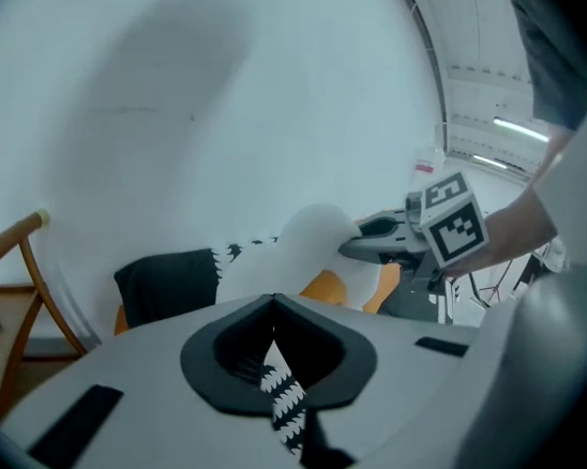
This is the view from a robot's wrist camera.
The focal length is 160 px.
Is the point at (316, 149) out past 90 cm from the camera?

No

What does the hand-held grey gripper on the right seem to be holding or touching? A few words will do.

A white, rounded object

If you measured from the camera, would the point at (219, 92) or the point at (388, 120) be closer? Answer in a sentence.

Of the two, the point at (219, 92) and the point at (388, 120), the one nearest the camera is the point at (219, 92).

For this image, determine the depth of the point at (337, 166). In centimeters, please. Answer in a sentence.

The point at (337, 166) appears at a camera distance of 55.1 cm.

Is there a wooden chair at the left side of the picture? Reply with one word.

Yes

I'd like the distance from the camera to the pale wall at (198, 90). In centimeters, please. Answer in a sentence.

The estimated depth of the pale wall at (198, 90) from the camera is 20.2 cm.

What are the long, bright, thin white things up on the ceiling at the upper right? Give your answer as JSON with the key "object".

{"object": "ceiling lights"}

